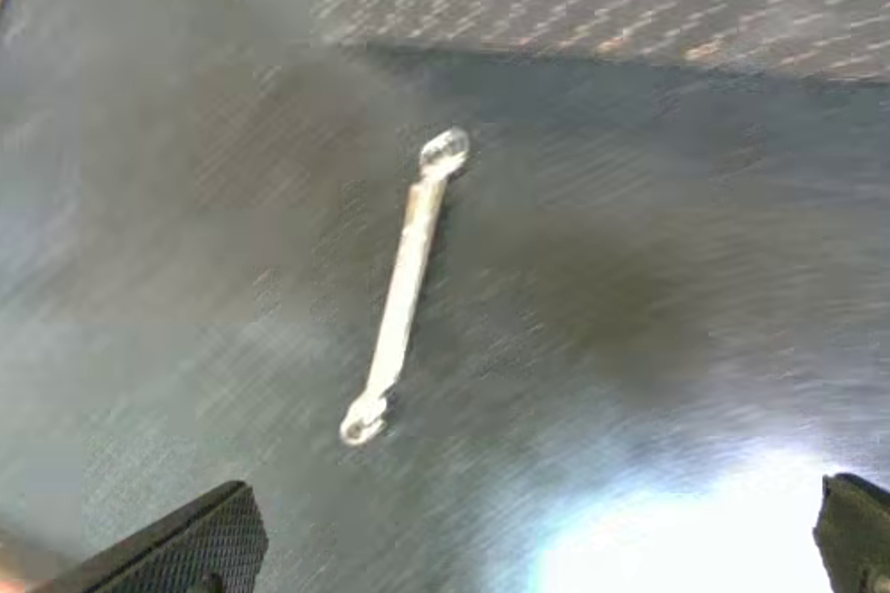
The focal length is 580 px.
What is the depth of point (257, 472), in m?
0.359
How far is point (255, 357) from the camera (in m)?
0.376
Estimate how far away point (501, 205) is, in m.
0.357
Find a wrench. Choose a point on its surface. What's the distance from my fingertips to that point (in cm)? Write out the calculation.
Where the fingertips would meet: pixel (527, 516), depth ≈ 9.6 cm
Wrench: pixel (444, 152), depth ≈ 37.4 cm
Forward = object depth − fingertip depth = 37.4 − 9.6 = 27.8 cm
Right of the fingertips ≈ -5.3 cm
Down from the fingertips ≈ -13.3 cm
Total distance = √(forward² + right² + down²) = √(27.8² + (-5.3)² + (-13.3)²) = 31.3 cm
